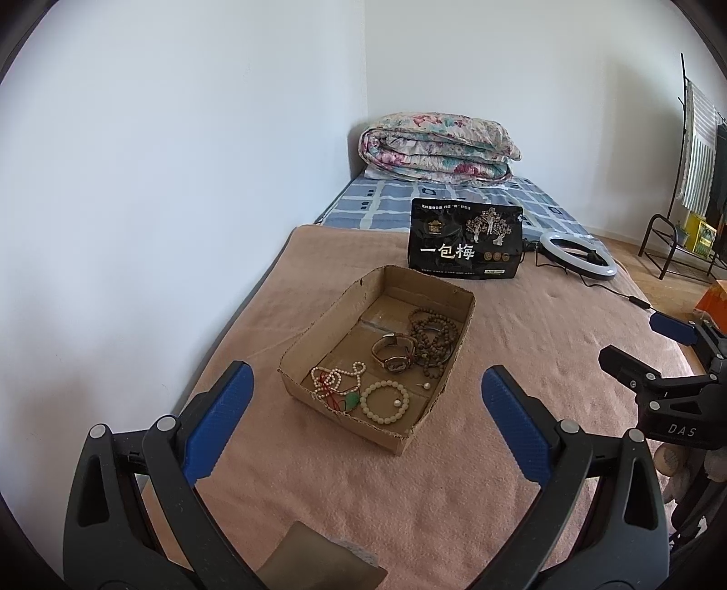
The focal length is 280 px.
Q: Tell which is farther away: the point at (300, 81) or the point at (332, 130). Answer in a sentence.
A: Between the point at (300, 81) and the point at (332, 130), the one lying at greater depth is the point at (332, 130).
Q: Tell which is farther away: the point at (137, 188) or the point at (353, 59). Answer in a sentence.
A: Between the point at (137, 188) and the point at (353, 59), the one lying at greater depth is the point at (353, 59).
Q: Tell which is farther away: the point at (135, 247) or the point at (524, 162). Answer in a sentence.
A: Between the point at (135, 247) and the point at (524, 162), the one lying at greater depth is the point at (524, 162).
Q: Tell me how far it is between the point at (300, 81) and the point at (434, 459). Answer in a sentence.
A: The segment joining the point at (300, 81) and the point at (434, 459) has a length of 83.6 centimeters.
Q: I'd like the distance from the camera to the point at (434, 459). Answer in a sentence.
A: Relative to the camera, the point at (434, 459) sits at a depth of 26.0 centimeters.
Q: Please give distance of the point at (353, 59) from the point at (332, 130). Answer in a sentence.
A: Between the point at (353, 59) and the point at (332, 130), the distance is 53.9 centimeters.
Q: Tell me how far it is between the point at (135, 247) and the point at (524, 162). Answer in a sentence.
A: The segment joining the point at (135, 247) and the point at (524, 162) has a length of 189.5 centimeters.
